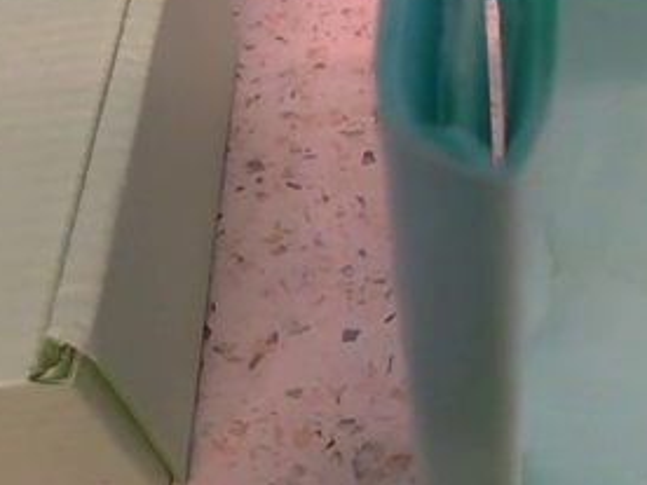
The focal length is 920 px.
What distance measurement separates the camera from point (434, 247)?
4.6cm

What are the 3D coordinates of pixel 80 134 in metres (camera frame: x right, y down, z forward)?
(-0.034, -0.015, 0.137)

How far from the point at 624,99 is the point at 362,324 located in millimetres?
79

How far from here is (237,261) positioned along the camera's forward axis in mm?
169

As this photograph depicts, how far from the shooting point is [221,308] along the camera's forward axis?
164 millimetres

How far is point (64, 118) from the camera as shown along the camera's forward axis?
0.457 feet

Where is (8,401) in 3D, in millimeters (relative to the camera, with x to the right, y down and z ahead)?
(-37, 19, 115)

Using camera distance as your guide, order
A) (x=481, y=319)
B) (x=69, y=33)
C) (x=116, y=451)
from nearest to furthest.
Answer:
(x=481, y=319)
(x=116, y=451)
(x=69, y=33)

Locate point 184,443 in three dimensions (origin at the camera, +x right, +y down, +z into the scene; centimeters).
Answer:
(-2.1, 3.1, 14.3)

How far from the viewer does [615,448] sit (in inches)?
4.63

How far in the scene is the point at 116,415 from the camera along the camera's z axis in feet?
0.401

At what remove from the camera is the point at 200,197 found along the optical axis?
163 millimetres

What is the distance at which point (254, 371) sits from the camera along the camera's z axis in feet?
0.506

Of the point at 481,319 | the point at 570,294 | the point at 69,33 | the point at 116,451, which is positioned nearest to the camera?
the point at 481,319

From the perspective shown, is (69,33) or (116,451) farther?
(69,33)

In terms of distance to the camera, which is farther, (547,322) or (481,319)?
(547,322)

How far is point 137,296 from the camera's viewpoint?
0.130 m

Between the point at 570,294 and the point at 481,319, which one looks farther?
the point at 570,294

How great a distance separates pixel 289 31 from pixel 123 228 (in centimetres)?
9.4

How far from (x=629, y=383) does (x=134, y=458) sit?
6.7 cm

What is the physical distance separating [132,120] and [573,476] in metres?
0.080

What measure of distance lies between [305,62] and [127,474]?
4.01 inches

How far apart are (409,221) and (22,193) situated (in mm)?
97
